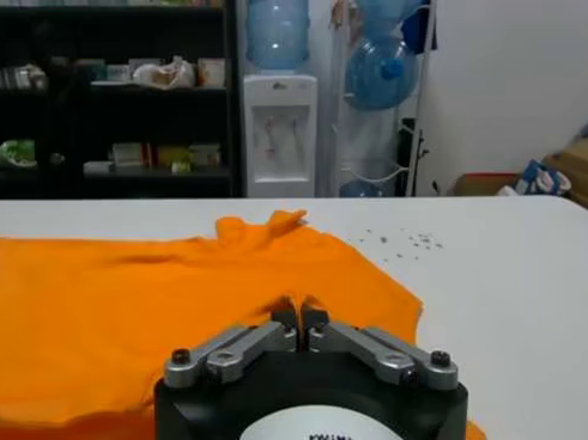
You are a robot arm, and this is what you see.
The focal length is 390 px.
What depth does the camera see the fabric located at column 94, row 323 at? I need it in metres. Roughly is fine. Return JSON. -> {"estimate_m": 0.36}
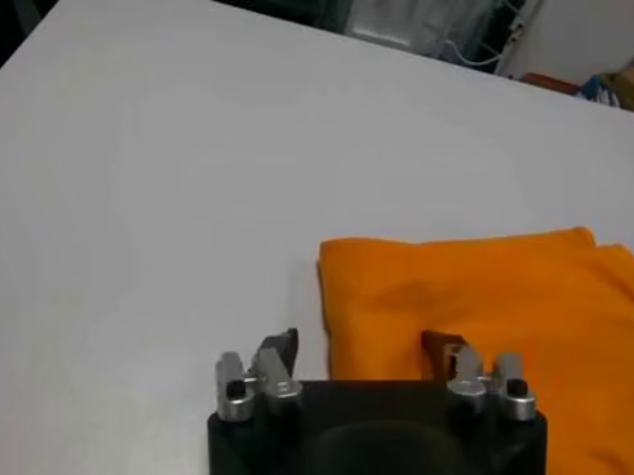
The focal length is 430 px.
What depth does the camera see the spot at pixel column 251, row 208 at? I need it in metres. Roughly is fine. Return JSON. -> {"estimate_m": 0.30}
